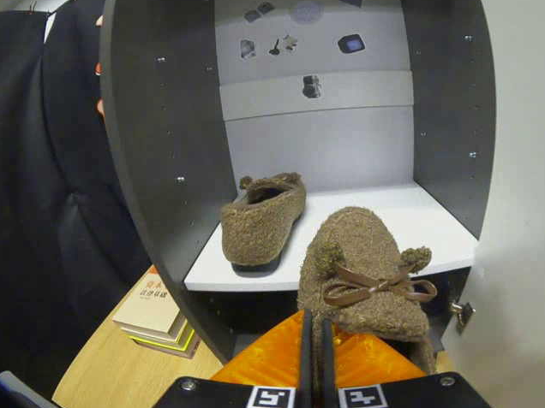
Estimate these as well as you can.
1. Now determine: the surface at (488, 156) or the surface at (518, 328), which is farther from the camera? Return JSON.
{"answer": "surface at (488, 156)"}
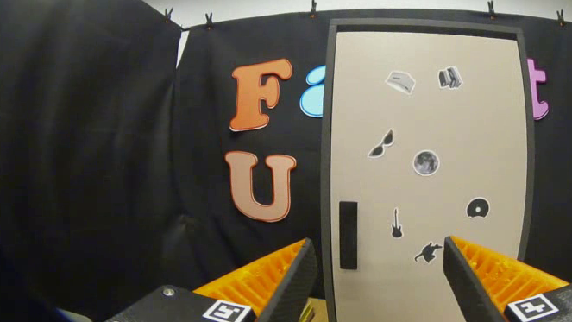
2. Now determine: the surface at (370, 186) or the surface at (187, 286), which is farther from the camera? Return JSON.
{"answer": "surface at (187, 286)"}
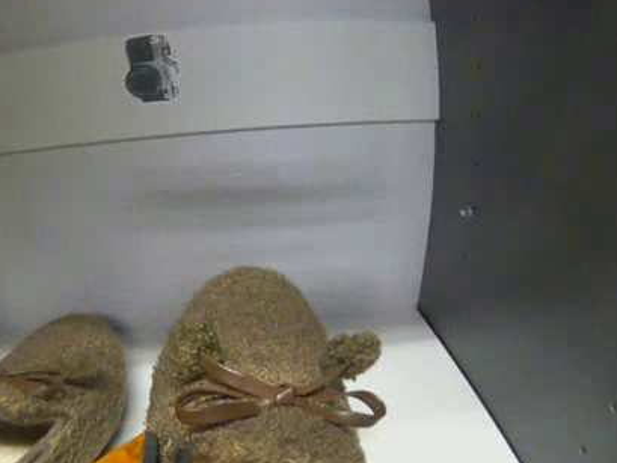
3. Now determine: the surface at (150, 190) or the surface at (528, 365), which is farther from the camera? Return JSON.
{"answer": "surface at (150, 190)"}
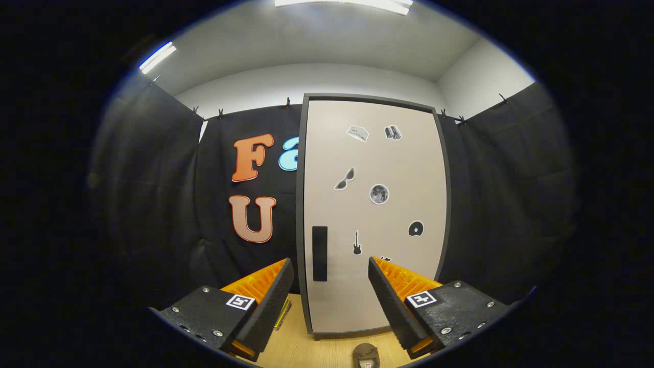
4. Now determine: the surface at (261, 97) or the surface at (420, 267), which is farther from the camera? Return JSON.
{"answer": "surface at (261, 97)"}
